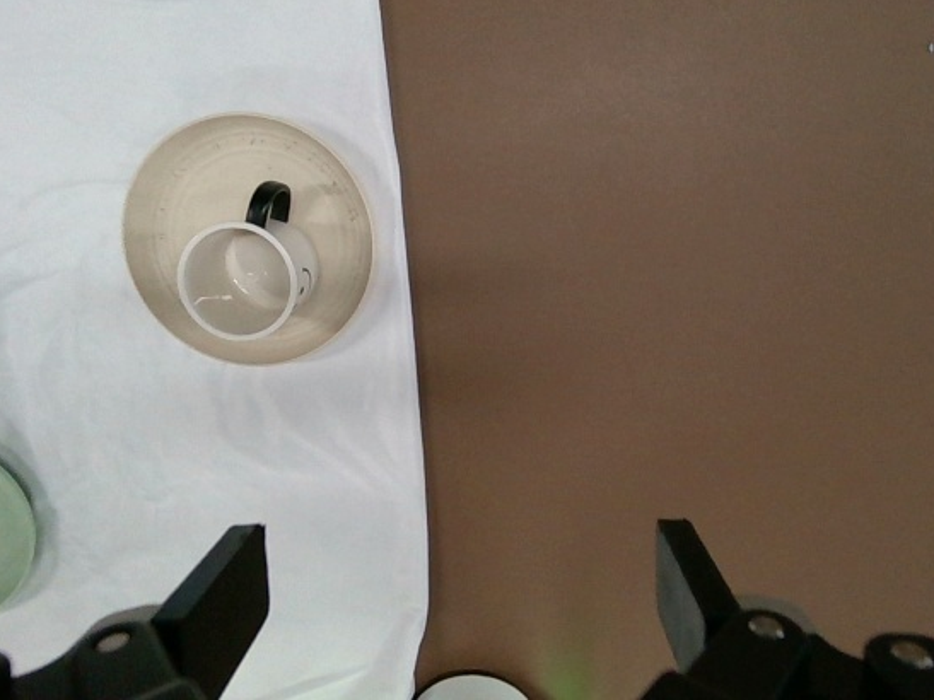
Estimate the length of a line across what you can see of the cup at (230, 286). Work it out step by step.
True size: about 11.5 cm
Endpoints: (191, 317), (301, 231)
Size in the image = sqrt((301 - 191)^2 + (317 - 231)^2) = 140 px
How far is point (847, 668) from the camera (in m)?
0.10
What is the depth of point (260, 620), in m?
0.14
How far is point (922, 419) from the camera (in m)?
0.64
